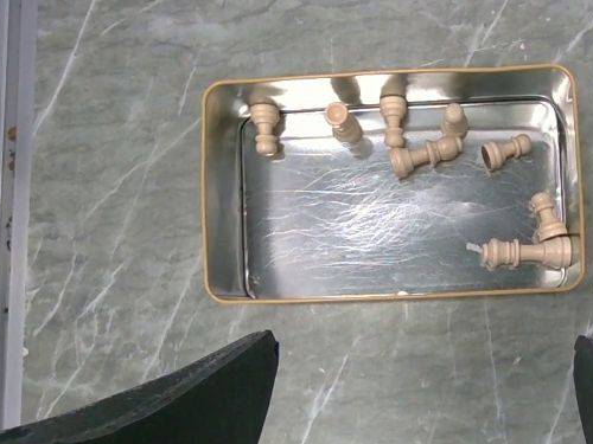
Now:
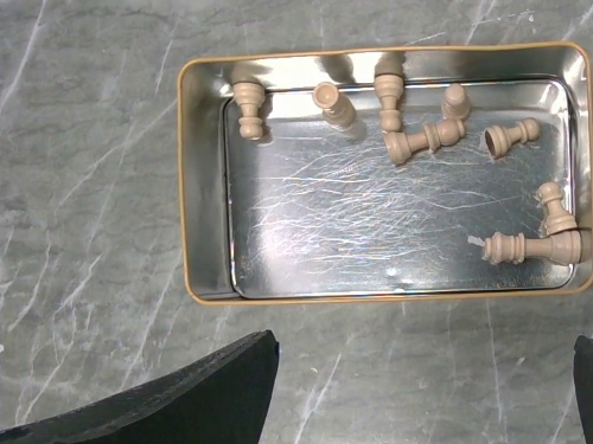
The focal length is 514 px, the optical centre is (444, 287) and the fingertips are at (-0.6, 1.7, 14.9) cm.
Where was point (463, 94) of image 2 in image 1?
[460, 113]
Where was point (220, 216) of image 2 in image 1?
[236, 225]
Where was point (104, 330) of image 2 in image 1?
[124, 334]
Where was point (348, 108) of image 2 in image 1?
[355, 126]
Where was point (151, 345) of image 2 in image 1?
[167, 347]
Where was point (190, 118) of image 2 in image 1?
[212, 136]
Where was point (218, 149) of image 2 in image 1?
[236, 165]
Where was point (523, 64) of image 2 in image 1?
[516, 86]
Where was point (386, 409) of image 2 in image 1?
[389, 407]
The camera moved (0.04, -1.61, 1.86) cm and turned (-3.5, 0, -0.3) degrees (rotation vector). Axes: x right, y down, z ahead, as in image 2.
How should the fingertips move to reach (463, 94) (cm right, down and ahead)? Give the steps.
Same point in image 1: (460, 113)
Lens distortion: small
With the camera's turn undone = (460, 113) rotated by (3.5, 0, 0.3) degrees = (461, 77)
Disparity in y = 77 - 94 = -17 px
Pixels from centre = 77 - 287 = -210 px
Depth = (focal length × move down - pixels from centre × move ahead) / disparity = (514 × (-1.61) - (-210) × 1.86) / (-17) = (-827.54 - (-390.6)) / (-17) = -436.94 / (-17) = 25.7 cm
Right of the camera = (x - centre x) × depth / focal length = (463 - 444) × 25.7 / 514 = 1.0 cm
Down from the camera = (y - centre y) × depth / focal length = (94 - 287) × 25.7 / 514 = -9.6 cm
From the fingertips = (right, down, depth) - fingertips = (1.0, -9.6, 25.7) - (-0.6, 1.7, 14.9) = (1.6, -11.3, 10.8) cm
Would closing now pinch that exact spot? no
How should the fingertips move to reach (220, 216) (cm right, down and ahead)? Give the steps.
Same point in image 1: (236, 225)
Lens distortion: small
With the camera's turn undone = (236, 225) rotated by (3.5, 0, 0.3) degrees = (234, 192)
Disparity in y = 192 - 216 = -24 px
Pixels from centre = 192 - 287 = -95 px
Depth = (focal length × move down - pixels from centre × move ahead) / disparity = (514 × (-1.61) - (-95) × 1.86) / (-24) = (-827.54 - (-176.7)) / (-24) = -650.84 / (-24) = 27.1 cm
Right of the camera = (x - centre x) × depth / focal length = (220 - 444) × 27.1 / 514 = -11.8 cm
Down from the camera = (y - centre y) × depth / focal length = (216 - 287) × 27.1 / 514 = -3.7 cm
From the fingertips = (right, down, depth) - fingertips = (-11.8, -3.7, 27.1) - (-0.6, 1.7, 14.9) = (-11.2, -5.4, 12.2) cm
Would closing now pinch that exact spot? no
